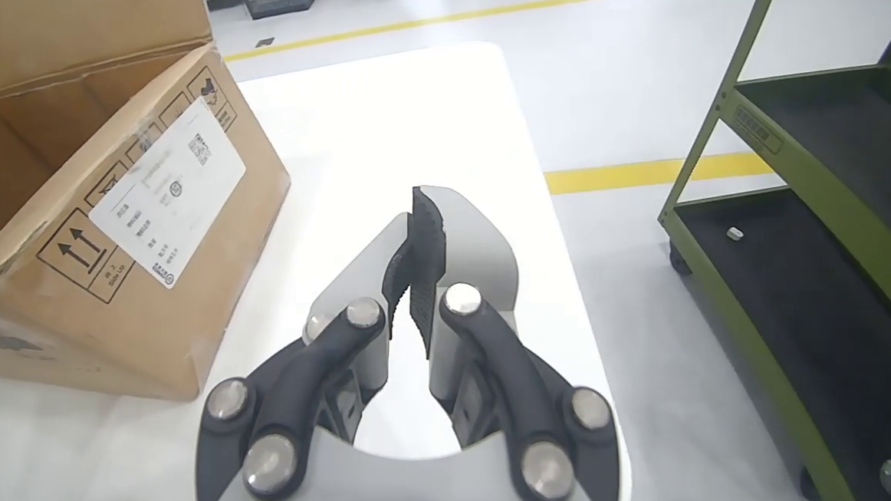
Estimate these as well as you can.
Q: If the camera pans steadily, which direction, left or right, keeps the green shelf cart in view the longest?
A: right
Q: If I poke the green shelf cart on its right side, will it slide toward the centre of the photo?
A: yes
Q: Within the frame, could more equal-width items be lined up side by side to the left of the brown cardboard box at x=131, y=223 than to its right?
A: no
